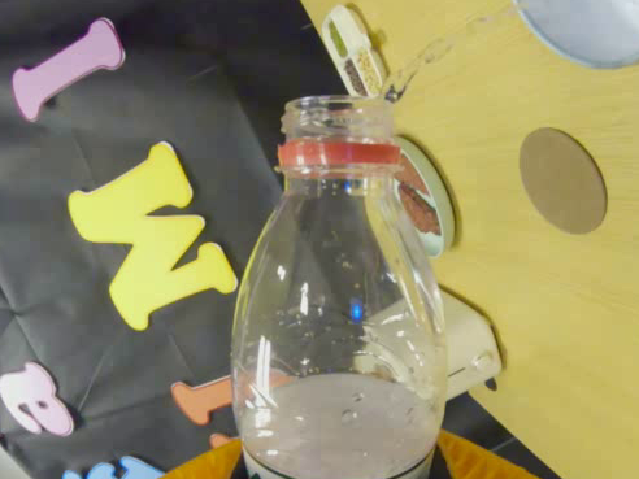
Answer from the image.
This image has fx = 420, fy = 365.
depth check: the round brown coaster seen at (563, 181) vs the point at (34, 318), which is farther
point at (34, 318)
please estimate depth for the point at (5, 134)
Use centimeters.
75.0
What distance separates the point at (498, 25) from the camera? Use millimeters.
275
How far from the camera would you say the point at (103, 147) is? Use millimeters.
781
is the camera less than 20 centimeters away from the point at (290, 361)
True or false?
true
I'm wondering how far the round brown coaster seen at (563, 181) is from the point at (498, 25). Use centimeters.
16.0
